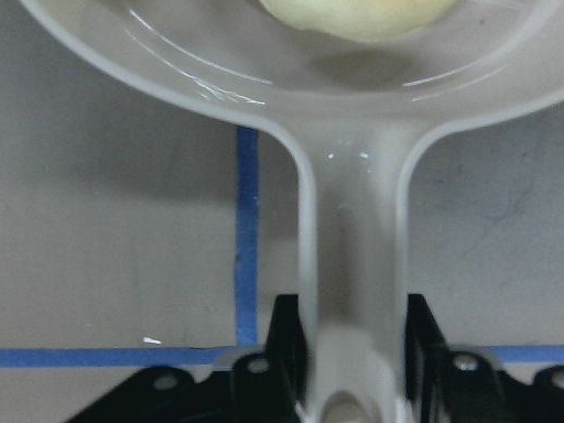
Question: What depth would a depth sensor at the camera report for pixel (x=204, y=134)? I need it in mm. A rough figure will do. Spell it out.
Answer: two hundred fifteen millimetres

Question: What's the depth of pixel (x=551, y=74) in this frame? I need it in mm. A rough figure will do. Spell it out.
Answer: one hundred fifty-three millimetres

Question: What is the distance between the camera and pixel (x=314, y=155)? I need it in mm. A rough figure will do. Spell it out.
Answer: one hundred forty-seven millimetres

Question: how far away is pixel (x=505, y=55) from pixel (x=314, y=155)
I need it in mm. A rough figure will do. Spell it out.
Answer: eighty-six millimetres

